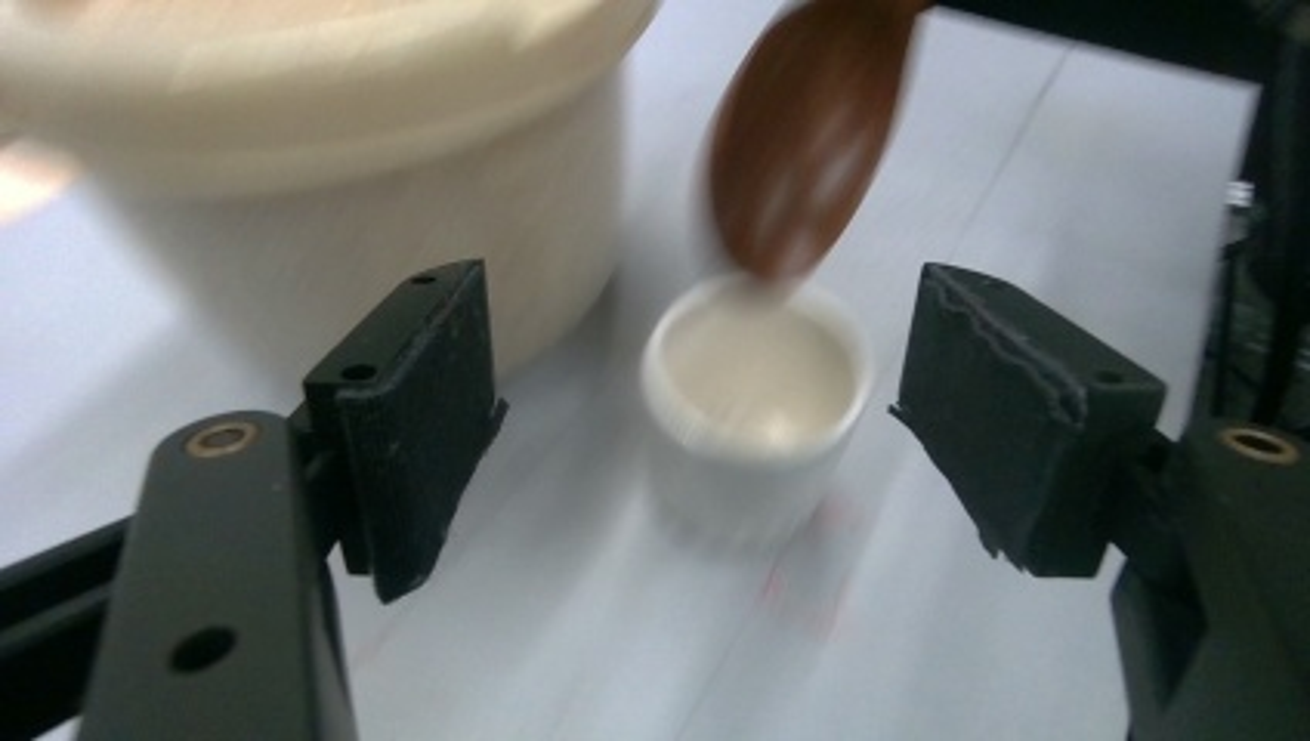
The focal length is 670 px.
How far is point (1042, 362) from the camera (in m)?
0.08
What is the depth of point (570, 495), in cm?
24.1
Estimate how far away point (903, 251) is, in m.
0.32
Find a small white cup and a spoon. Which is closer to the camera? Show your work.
Small white cup: at (758, 365), depth ≈ 20.9 cm
Spoon: at (807, 112), depth ≈ 18.0 cm
Depths: 18.0 < 20.9
Closer to the camera: spoon
